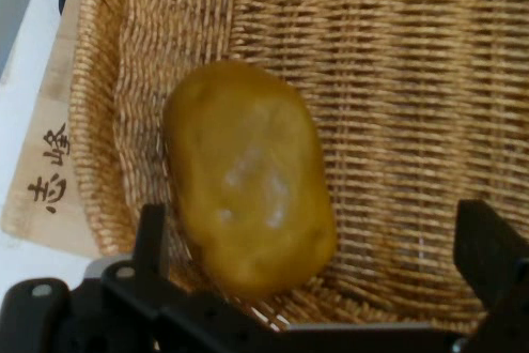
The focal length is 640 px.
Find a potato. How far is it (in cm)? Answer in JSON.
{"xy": [252, 175], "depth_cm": 23.1}
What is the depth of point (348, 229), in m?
0.266
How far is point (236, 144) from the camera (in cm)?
23.5
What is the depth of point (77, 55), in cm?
24.0
